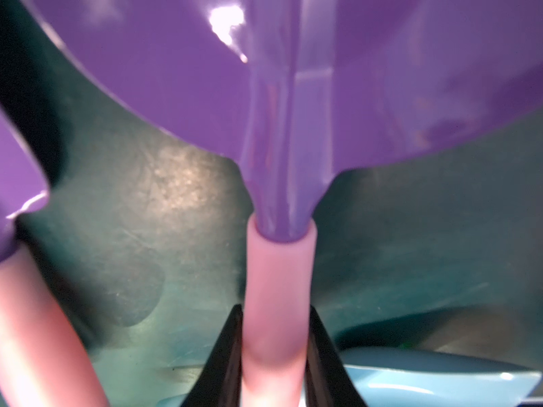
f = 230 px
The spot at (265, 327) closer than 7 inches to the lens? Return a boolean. true
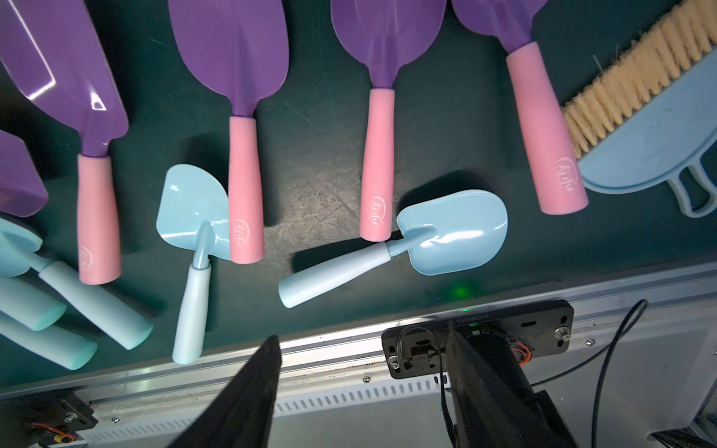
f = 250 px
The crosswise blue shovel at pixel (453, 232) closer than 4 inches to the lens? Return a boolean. false
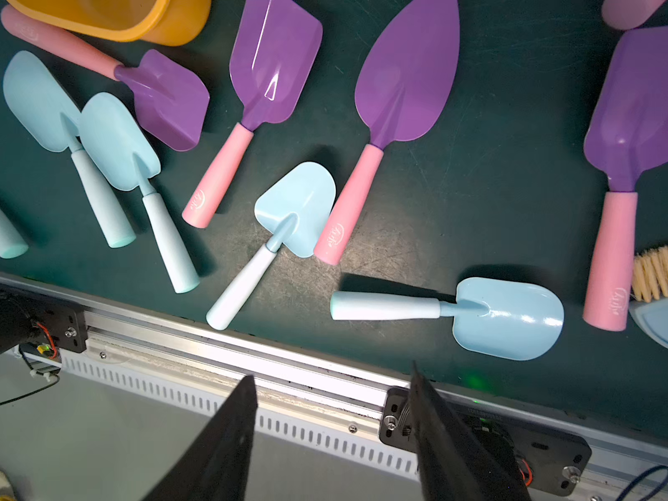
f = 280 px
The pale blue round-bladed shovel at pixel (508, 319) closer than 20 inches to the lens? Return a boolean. true
